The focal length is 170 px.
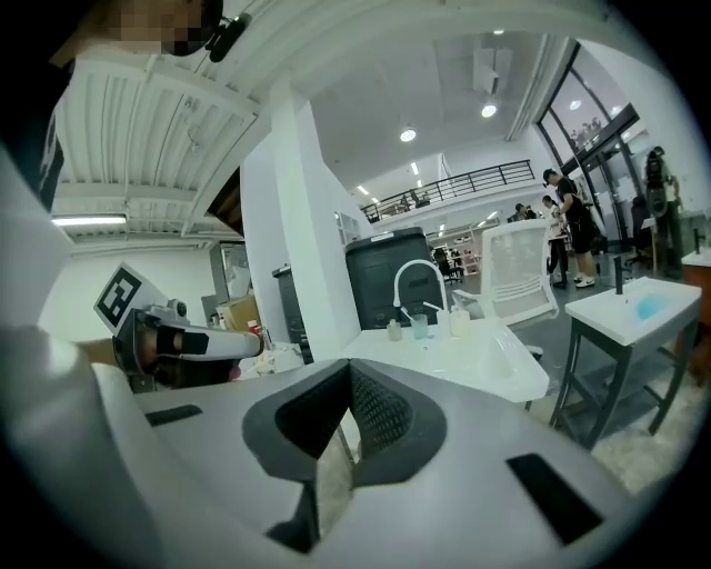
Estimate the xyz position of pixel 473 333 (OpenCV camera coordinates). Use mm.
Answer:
(497, 221, 586)

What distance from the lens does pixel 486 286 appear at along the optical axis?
2.342 ft

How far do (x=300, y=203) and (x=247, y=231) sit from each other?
1.040 m

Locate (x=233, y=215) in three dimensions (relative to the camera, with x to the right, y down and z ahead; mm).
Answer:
(-2135, -1170, 2532)

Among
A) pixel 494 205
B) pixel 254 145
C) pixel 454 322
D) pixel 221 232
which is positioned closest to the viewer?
pixel 454 322

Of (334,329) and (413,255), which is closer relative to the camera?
(334,329)

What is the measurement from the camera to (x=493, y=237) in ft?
2.011

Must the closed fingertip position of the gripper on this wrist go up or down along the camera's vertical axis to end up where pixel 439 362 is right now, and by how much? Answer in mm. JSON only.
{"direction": "down", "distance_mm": 297}

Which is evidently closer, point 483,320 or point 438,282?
point 483,320

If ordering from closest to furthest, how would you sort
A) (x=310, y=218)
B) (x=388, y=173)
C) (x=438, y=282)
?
(x=310, y=218) → (x=438, y=282) → (x=388, y=173)

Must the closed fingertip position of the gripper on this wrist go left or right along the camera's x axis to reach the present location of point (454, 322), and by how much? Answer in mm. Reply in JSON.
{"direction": "right", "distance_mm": 433}

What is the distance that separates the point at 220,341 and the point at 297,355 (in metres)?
0.879

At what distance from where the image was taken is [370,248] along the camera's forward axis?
0.996 metres

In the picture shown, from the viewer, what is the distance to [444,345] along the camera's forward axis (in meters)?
0.639

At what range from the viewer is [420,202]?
205.98 inches

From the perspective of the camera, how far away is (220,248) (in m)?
1.974

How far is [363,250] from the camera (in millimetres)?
1009

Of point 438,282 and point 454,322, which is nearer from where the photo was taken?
point 454,322

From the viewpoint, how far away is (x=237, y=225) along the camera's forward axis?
2.646 m

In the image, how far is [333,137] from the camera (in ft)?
12.089

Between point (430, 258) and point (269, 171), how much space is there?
6.385 feet

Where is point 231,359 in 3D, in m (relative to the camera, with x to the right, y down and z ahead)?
(-0.126, 0.082, 0.142)

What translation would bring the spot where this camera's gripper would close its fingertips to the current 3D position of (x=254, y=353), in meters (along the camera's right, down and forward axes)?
(-0.096, 0.024, 0.047)

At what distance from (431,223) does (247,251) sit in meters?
5.345

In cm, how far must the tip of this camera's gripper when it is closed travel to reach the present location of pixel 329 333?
74.5

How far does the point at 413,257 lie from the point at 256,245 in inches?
56.97

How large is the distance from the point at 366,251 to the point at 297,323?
873 mm
